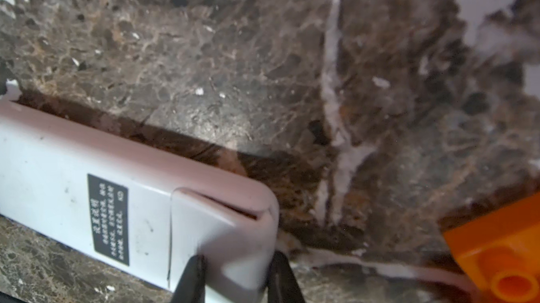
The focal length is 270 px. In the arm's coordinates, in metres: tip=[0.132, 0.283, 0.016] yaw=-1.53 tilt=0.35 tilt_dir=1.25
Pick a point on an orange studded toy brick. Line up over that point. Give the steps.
Orange studded toy brick: pixel (538, 262)
Going straight down, the gripper lands at: (230, 267)
Error right in the picture ≈ 0.080 m
Error up in the picture ≈ 0.025 m
Picture right, in the arm's axes = (cos(yaw), sin(yaw)) = (cos(-1.53), sin(-1.53)) = (0.041, -0.999)
Picture up, in the arm's axes = (-sin(yaw), cos(yaw)) = (0.999, 0.041)
Move = error right × picture right + error up × picture up = 0.080 × (0.041, -0.999) + 0.025 × (0.999, 0.041) = (0.028, -0.079) m
Goal = tip + move = (0.132, 0.283) + (0.028, -0.079) = (0.160, 0.204) m
Distance to move = √(0.028² + (-0.079)²) = 0.084 m
Already lined up (within 0.02 m)? 0.084 ≥ 0.02, so no
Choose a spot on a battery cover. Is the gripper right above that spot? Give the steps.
Battery cover: pixel (217, 234)
Going straight down, the gripper lands at: (230, 267)
Error right in the picture ≈ -0.002 m
Error up in the picture ≈ 0.018 m
Picture right, in the arm's axes = (cos(yaw), sin(yaw)) = (cos(-1.53), sin(-1.53)) = (0.041, -0.999)
Picture up, in the arm's axes = (-sin(yaw), cos(yaw)) = (0.999, 0.041)
Move = error right × picture right + error up × picture up = -0.002 × (0.041, -0.999) + 0.018 × (0.999, 0.041) = (0.018, 0.003) m
Goal = tip + move = (0.132, 0.283) + (0.018, 0.003) = (0.150, 0.286) m
Distance to move = √(0.018² + 0.003²) = 0.018 m
Lined up (within 0.02 m)? 0.018 < 0.02, so yes
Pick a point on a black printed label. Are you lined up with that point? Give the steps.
Black printed label: pixel (107, 218)
Going straight down, the gripper lands at: (230, 267)
Error right in the picture ≈ -0.046 m
Error up in the picture ≈ 0.012 m
Picture right, in the arm's axes = (cos(yaw), sin(yaw)) = (cos(-1.53), sin(-1.53)) = (0.041, -0.999)
Picture up, in the arm's axes = (-sin(yaw), cos(yaw)) = (0.999, 0.041)
Move = error right × picture right + error up × picture up = -0.046 × (0.041, -0.999) + 0.012 × (0.999, 0.041) = (0.010, 0.046) m
Goal = tip + move = (0.132, 0.283) + (0.010, 0.046) = (0.142, 0.329) m
Distance to move = √(0.010² + 0.046²) = 0.047 m
Lined up (within 0.02 m)? 0.047 ≥ 0.02, so no
